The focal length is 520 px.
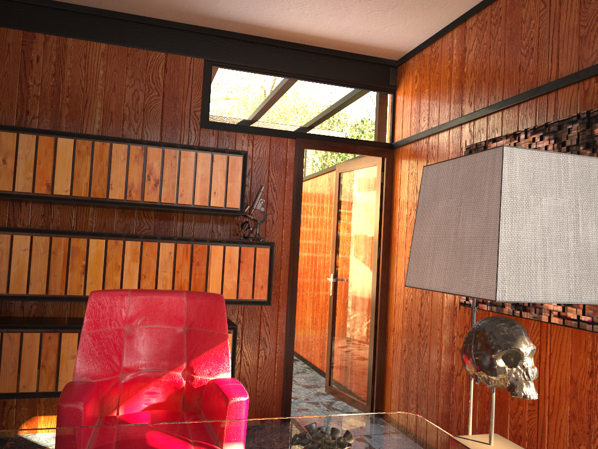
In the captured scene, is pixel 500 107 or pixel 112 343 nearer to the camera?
pixel 112 343

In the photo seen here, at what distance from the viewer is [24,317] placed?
299 cm

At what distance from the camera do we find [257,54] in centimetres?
349

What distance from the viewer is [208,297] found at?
223 centimetres

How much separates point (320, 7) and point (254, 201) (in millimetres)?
1213

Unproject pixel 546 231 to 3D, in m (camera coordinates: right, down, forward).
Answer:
(0.44, 0.01, 0.93)

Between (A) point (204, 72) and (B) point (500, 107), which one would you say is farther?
(A) point (204, 72)

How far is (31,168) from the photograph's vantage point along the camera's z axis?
2.78m

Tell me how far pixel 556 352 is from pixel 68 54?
3.10m

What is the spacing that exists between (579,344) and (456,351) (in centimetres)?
85

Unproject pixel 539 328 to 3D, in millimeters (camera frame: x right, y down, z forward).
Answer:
(1074, 465, 2308)

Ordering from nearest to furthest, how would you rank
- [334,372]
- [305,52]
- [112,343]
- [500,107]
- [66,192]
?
1. [112,343]
2. [500,107]
3. [66,192]
4. [305,52]
5. [334,372]

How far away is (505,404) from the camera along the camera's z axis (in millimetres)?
2487

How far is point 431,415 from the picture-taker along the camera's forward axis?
3088mm

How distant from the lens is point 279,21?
128 inches

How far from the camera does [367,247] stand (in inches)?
154

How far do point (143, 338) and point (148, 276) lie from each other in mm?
778

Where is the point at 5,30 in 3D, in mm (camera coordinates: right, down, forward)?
(-1726, -1139, 3046)

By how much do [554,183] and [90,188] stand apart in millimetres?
2536

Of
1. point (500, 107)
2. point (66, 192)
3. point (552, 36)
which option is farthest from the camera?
point (66, 192)

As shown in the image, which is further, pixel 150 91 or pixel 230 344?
pixel 150 91

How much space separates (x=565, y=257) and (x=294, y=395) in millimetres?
3505

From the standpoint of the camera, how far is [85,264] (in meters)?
2.87
